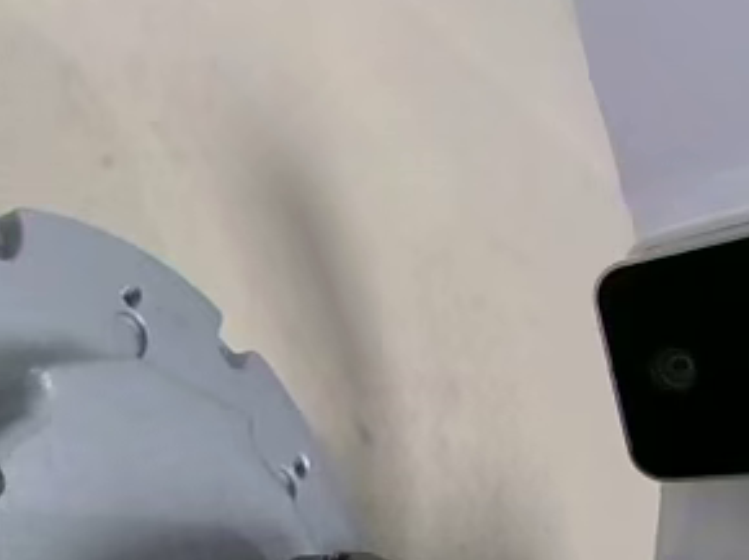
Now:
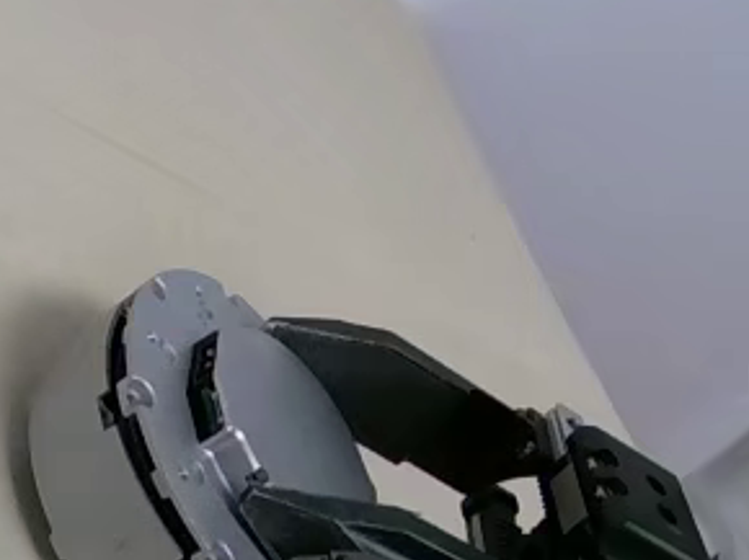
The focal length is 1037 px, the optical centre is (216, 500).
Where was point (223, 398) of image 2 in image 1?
moved
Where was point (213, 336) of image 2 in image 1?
moved
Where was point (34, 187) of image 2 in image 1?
out of view
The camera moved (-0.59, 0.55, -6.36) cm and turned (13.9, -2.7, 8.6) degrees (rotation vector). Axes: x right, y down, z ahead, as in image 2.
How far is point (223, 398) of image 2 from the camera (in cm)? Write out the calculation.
In image 1: it moved, so can't triangulate
Estimated depth ≈ 19.8 cm
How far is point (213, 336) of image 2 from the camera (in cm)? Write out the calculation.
In image 1: it moved, so can't triangulate
Estimated depth ≈ 21.2 cm
